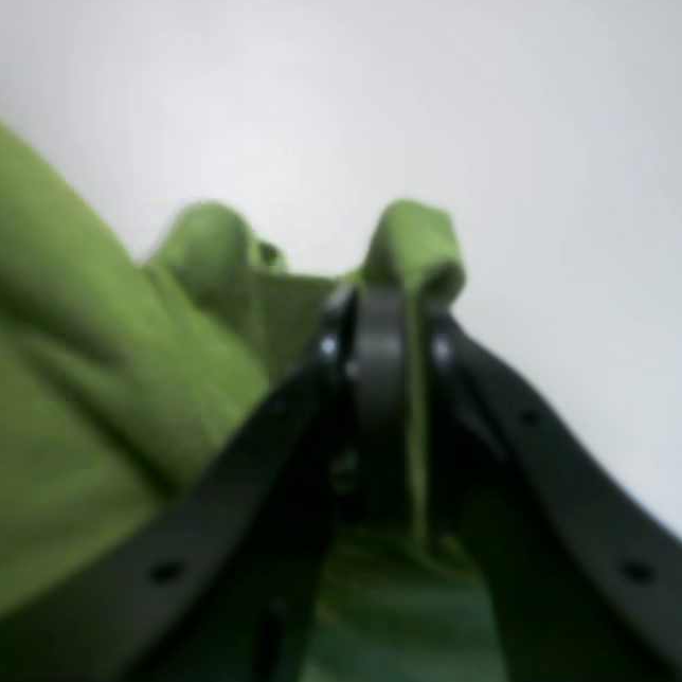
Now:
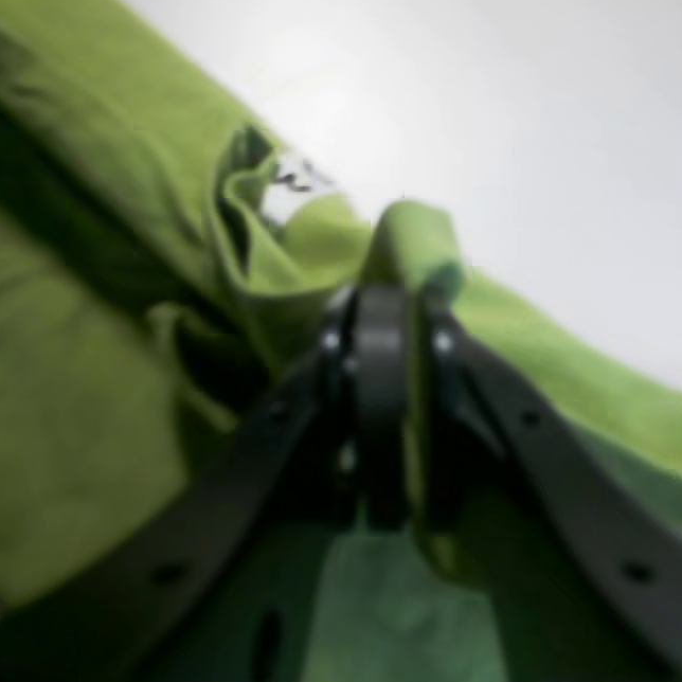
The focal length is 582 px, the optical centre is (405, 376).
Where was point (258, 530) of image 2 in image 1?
on the gripper
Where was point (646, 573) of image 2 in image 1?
on the gripper
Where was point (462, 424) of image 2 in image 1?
on the gripper
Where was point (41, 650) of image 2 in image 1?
on the gripper
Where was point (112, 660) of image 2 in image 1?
on the gripper
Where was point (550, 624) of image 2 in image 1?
on the gripper
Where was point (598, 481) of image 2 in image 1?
on the gripper
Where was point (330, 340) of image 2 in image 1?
on the gripper
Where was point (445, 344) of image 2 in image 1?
on the gripper
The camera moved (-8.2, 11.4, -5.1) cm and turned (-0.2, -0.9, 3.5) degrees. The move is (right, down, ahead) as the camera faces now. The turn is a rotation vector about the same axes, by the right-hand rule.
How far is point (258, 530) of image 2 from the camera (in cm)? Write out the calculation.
Same point in image 1: it moves with the camera, so can't triangulate
Depth ≈ 6.7 cm
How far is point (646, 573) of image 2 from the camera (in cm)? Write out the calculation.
Same point in image 1: it moves with the camera, so can't triangulate
Depth ≈ 5.8 cm
